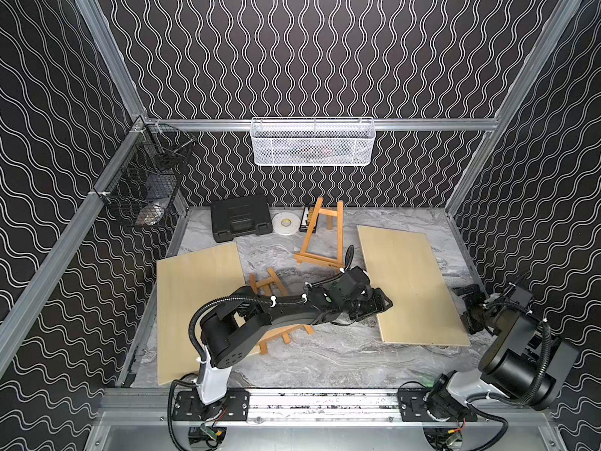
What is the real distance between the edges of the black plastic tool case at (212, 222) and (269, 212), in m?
0.231
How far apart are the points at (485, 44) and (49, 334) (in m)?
1.311
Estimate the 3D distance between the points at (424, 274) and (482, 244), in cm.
25.0
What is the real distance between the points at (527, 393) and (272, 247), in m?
0.845
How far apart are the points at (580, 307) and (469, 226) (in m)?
0.526
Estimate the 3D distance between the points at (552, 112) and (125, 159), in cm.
118.9
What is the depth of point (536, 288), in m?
0.793
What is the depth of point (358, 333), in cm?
89.2
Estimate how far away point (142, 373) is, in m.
0.822
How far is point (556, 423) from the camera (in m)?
0.736
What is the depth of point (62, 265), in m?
0.600
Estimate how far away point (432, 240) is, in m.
1.130
